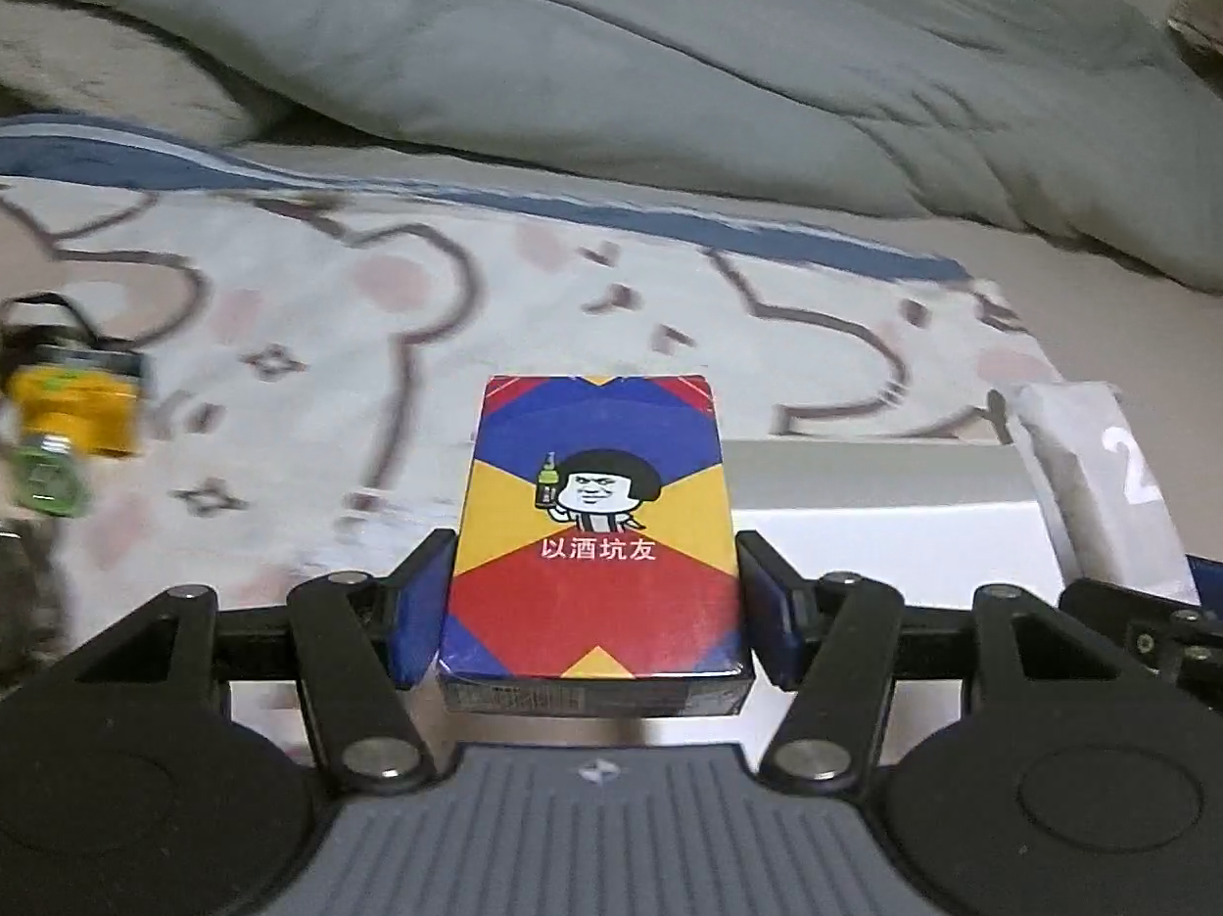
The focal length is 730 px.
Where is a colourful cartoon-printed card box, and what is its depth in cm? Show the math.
Pixel: (595, 585)
Edges: (458, 546), (733, 547)
Span in the image = √((733 − 458)² + (547 − 546)²) = 275 px
Physical span ≈ 5.3 cm
Depth = focal length × physical span / span in the image = 730 × 5.3 / 275 = 14.1 cm
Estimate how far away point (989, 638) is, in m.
0.081
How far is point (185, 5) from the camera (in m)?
0.508
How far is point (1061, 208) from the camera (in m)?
0.752
